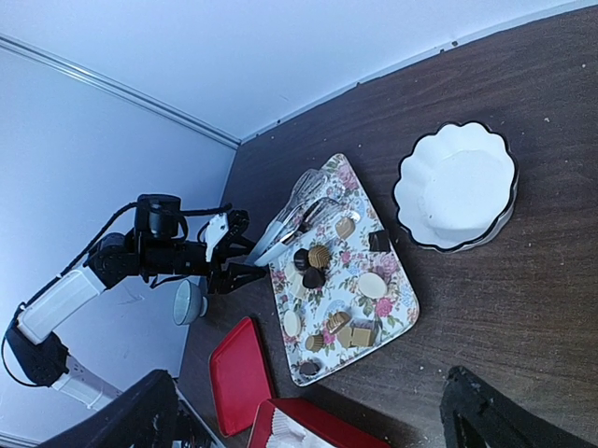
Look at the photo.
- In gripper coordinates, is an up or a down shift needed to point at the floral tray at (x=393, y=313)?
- down
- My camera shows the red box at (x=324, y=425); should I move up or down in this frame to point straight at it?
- down
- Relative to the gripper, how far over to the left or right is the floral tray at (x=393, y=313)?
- 9.9 cm right
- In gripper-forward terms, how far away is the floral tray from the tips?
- ~20.4 cm
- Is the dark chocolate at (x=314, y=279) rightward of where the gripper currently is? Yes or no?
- yes
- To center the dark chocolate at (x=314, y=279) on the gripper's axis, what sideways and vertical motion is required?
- 1.2 cm right, then 15.7 cm down
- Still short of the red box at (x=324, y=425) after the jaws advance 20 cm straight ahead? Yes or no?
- no
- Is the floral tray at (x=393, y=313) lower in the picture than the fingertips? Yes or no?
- no
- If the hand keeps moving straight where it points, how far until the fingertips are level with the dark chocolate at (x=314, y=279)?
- ~30.0 cm
